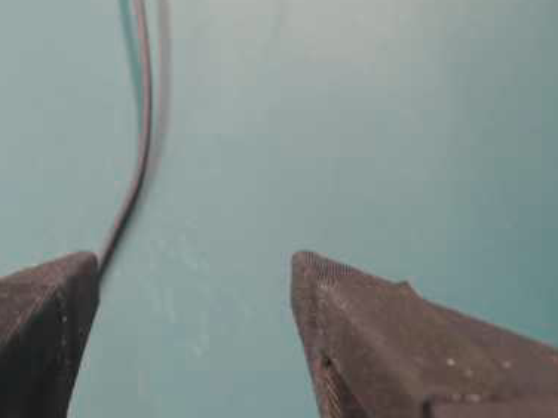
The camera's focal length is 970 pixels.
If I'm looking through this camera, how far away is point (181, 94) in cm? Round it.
around 37 cm
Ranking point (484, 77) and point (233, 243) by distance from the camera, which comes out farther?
point (484, 77)
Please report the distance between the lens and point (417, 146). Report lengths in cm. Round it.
around 38 cm
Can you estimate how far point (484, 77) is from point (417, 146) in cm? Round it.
around 6 cm
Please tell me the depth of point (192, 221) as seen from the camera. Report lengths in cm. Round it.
around 33 cm
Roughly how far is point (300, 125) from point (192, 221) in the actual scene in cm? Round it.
around 7 cm
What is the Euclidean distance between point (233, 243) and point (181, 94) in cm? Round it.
around 7 cm
